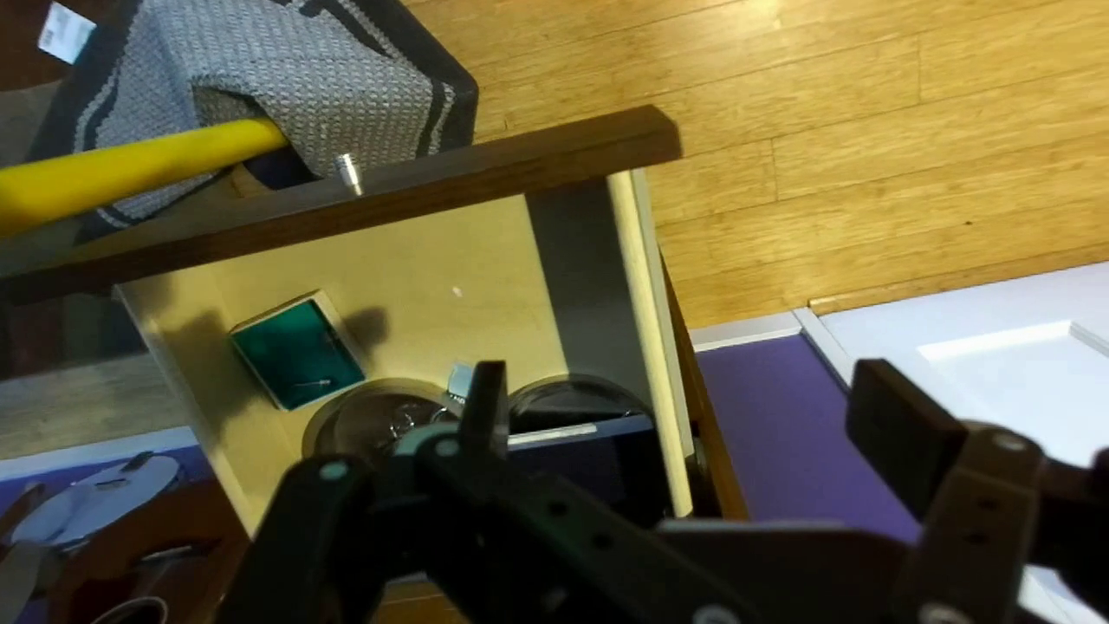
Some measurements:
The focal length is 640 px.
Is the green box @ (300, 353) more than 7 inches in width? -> no
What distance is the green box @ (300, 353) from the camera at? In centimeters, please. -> approximately 45.3 centimeters
